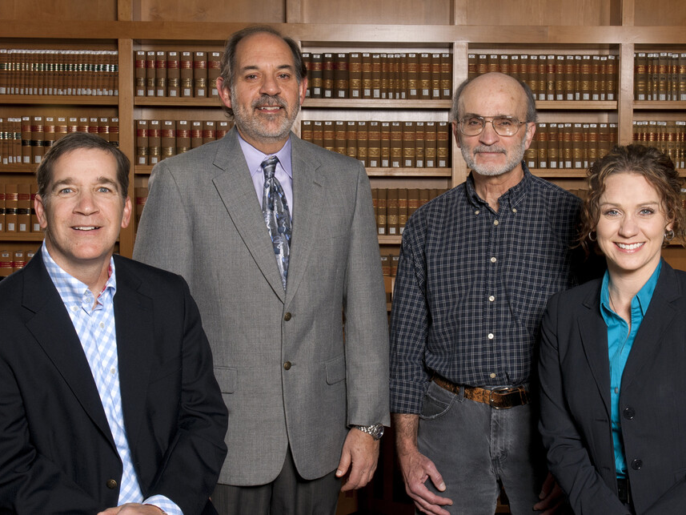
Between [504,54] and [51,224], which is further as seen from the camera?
[504,54]

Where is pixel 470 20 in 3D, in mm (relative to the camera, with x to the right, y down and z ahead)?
(855, -1590, 4863)

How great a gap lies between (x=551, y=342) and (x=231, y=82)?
43.4 inches

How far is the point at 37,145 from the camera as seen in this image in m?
4.66

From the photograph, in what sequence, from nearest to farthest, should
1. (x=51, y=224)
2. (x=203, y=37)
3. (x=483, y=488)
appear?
(x=51, y=224) → (x=483, y=488) → (x=203, y=37)

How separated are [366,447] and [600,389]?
690mm

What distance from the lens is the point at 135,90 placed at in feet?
15.0

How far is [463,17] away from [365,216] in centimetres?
293

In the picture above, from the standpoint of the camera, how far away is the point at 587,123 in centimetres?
454

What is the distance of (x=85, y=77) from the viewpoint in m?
4.58

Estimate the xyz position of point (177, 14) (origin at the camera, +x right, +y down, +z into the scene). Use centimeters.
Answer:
(-110, -161, 488)

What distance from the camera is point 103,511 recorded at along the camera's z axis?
58.2 inches

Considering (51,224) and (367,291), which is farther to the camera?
(367,291)

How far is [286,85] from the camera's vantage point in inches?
78.6

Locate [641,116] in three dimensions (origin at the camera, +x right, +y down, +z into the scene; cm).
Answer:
(197, -93, 474)

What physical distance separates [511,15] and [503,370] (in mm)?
3561

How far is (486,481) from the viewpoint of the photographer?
1.95m

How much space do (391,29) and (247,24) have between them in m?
0.89

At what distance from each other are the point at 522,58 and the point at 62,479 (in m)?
3.83

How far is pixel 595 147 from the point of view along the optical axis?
4.54m

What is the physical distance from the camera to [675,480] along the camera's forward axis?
1.45 meters

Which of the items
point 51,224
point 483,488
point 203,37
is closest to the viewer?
point 51,224

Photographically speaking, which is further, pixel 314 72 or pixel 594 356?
pixel 314 72
